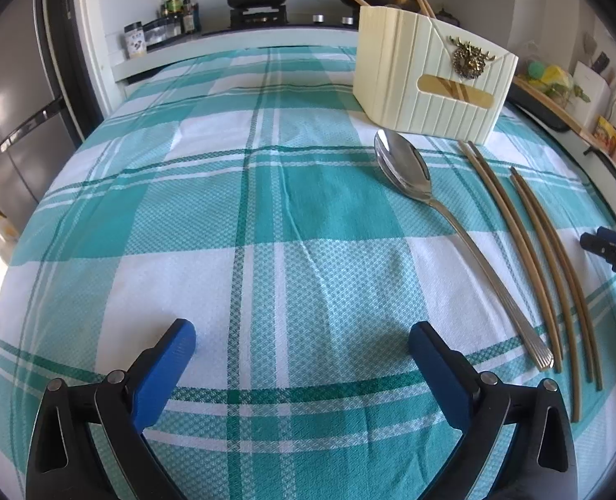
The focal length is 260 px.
How far into the scene is the spot at column 288, row 343, counting from the camera?
10.8 centimetres from the camera.

how about the spot at column 112, row 267, is it farther than 5.7 centimetres from the camera
yes

What depth does the camera see the spot at column 469, row 288 at?
The camera is 12.5 centimetres from the spot at column 469, row 288.

Which is nearest the camera out of the spot at column 468, row 202 and the spot at column 162, row 269?
Looks like the spot at column 162, row 269.

So how far away from us is the spot at column 93, row 273 in this picture?
It's about 12.2 centimetres away.

What's the camera's distance to the spot at column 258, row 414?
That's 8.8 centimetres.

